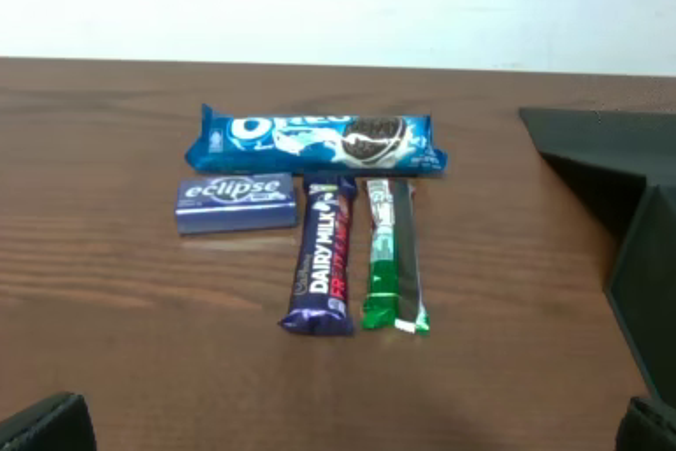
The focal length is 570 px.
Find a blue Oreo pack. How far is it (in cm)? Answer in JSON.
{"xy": [348, 144], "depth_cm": 40.9}
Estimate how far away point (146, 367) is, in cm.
29.7
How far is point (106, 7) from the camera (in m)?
0.601
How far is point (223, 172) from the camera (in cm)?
41.8
